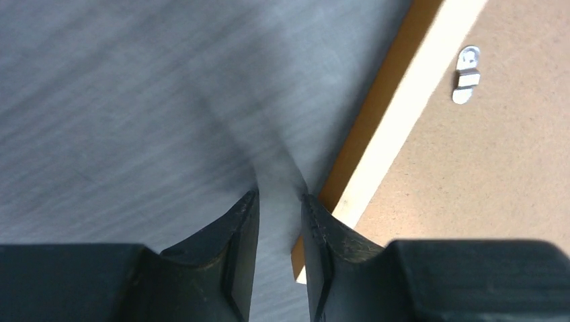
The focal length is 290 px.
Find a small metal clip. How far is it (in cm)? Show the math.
Location: (468, 73)
Endpoints: (464, 103), (472, 46)
Size in pixels = √((472 - 464)² + (103 - 46)²) = 58 px
Actual size ≈ 2.4 cm
Depth = focal length · actual size / size in pixels = 290 · 2.4 / 58 = 12.0 cm
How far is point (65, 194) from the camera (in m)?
0.134
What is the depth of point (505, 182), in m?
0.155
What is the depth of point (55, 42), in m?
0.101
